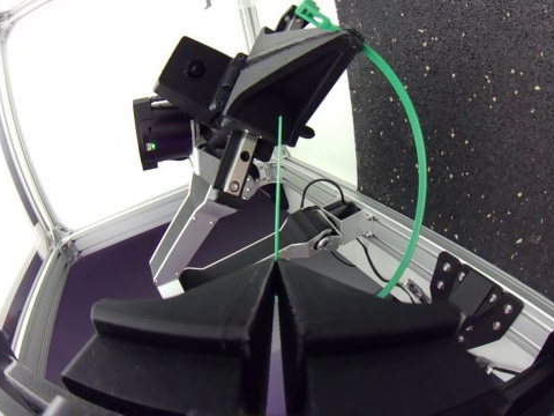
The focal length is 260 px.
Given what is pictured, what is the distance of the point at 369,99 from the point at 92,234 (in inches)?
30.61

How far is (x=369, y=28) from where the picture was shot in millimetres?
304

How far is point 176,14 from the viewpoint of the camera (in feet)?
1.74

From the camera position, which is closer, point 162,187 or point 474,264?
point 474,264

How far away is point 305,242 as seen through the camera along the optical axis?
0.42 metres

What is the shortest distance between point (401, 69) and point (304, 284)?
350 millimetres

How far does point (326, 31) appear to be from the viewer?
9.4cm

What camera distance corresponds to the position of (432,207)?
0.35 metres

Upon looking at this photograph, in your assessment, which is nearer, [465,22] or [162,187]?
[465,22]

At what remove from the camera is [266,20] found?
56.3 centimetres

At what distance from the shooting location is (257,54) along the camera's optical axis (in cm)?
13.3

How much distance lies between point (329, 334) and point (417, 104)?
35.7cm

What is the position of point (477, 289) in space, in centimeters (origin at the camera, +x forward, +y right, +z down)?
(25.3, 25.5, 10.8)

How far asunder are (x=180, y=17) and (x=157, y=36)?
0.08 m

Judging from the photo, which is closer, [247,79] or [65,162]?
[247,79]

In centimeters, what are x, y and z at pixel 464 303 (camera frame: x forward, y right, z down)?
(25.1, 23.3, 12.2)

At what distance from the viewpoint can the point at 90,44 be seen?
457 mm

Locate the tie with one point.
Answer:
[418,150]
